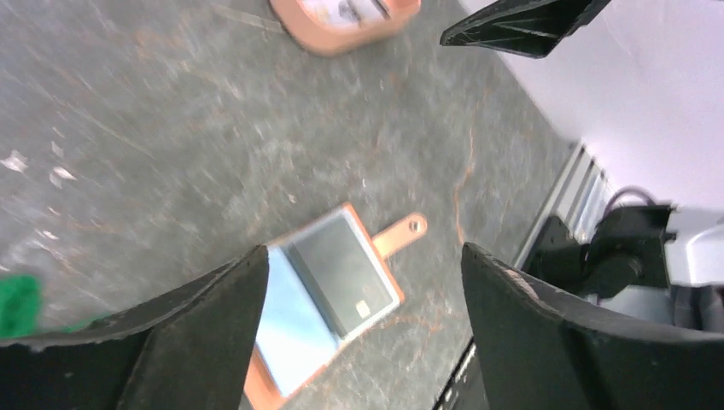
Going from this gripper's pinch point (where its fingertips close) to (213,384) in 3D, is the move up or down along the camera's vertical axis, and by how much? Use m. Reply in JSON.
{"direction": "down", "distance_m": 0.028}

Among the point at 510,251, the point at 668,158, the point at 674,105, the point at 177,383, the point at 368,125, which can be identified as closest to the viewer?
the point at 177,383

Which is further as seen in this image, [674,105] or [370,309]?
[674,105]

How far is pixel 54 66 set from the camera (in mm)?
260

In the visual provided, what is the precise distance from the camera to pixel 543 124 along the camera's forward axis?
60.6 cm

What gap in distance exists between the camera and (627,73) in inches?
21.89

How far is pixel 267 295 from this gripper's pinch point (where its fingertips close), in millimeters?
142

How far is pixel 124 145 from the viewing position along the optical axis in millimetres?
267

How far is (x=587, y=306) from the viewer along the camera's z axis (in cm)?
8.4

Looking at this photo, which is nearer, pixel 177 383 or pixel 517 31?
pixel 177 383

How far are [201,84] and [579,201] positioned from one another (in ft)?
1.825

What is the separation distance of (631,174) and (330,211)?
0.578 m

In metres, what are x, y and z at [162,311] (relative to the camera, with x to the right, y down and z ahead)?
(-0.046, 0.024, 0.083)

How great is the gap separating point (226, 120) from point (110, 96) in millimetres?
83

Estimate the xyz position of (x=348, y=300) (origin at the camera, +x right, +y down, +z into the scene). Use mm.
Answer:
(-15, 76, 299)

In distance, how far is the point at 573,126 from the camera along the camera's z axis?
0.644 m

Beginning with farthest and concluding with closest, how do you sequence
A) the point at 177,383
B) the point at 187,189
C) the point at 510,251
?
the point at 510,251, the point at 187,189, the point at 177,383

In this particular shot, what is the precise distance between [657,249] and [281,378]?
34.8 cm

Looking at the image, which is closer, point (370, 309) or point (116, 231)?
point (116, 231)

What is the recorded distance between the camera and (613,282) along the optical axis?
1.210 ft

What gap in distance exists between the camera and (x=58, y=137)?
24.7 cm

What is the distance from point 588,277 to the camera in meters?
0.390

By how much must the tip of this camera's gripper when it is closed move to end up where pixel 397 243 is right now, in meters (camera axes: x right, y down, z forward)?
(0.030, 0.017, 0.207)

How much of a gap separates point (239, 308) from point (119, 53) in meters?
0.276

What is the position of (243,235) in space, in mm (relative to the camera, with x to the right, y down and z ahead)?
(-98, 23, 292)

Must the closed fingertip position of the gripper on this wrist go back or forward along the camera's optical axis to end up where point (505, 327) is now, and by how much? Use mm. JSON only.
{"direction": "back", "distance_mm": 48}

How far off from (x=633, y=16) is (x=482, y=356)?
604 mm
